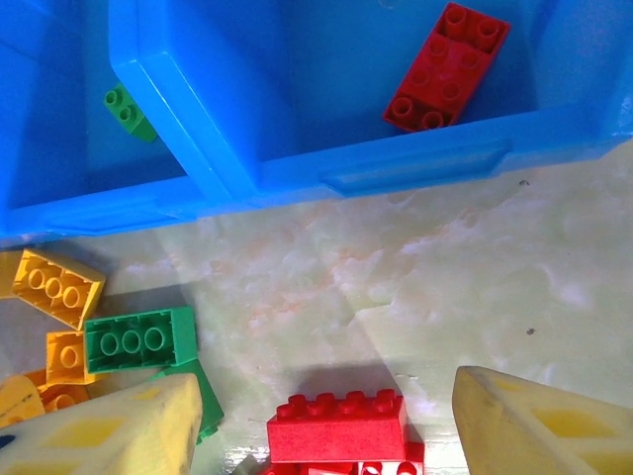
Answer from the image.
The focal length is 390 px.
**Splitting the photo down the middle, which half would be wrong to throw away if the green lego at 120,103 is needed, left or right?**
left

**If I crop a thin strip at a time from the left side, which of the green lego at 120,103 or the red lego at 460,49 stays in the picture longer?**
the red lego

**If the red lego at 460,49 tows the small green brick at 212,411 behind it, which way is the pair heading in the image, left or right?**
right

